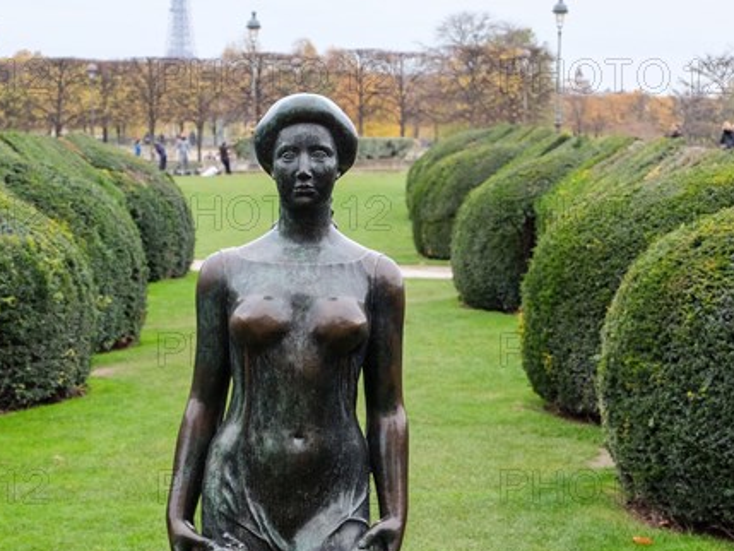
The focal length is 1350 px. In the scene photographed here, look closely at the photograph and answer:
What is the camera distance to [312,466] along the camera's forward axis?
447 centimetres

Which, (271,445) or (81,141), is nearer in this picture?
(271,445)

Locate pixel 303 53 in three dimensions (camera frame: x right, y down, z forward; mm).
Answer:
(-3716, -13011, 78779)

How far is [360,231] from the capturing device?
126ft

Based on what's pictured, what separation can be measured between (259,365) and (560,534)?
6327 mm

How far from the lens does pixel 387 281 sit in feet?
15.2

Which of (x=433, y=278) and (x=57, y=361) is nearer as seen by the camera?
(x=57, y=361)

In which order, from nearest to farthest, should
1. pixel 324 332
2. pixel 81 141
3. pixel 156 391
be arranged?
1. pixel 324 332
2. pixel 156 391
3. pixel 81 141

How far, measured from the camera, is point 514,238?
73.1ft

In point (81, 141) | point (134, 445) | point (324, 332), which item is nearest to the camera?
point (324, 332)

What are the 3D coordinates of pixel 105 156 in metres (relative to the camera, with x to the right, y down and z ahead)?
(-5.25, -2.38, 26.79)

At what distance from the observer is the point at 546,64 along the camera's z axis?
6676 centimetres

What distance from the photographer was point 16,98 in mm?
61685

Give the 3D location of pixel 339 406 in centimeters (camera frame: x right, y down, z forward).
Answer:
(-9, 44, 455)

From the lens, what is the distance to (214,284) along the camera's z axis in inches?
181

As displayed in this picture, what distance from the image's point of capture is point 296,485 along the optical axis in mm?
4464

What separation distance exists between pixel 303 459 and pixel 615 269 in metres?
9.35

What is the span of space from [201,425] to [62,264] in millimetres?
11429

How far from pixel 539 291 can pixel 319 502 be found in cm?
1003

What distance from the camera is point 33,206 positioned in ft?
58.9

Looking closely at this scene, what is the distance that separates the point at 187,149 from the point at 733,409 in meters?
58.6

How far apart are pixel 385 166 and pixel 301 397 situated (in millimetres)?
67154

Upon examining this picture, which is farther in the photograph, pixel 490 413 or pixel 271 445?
pixel 490 413
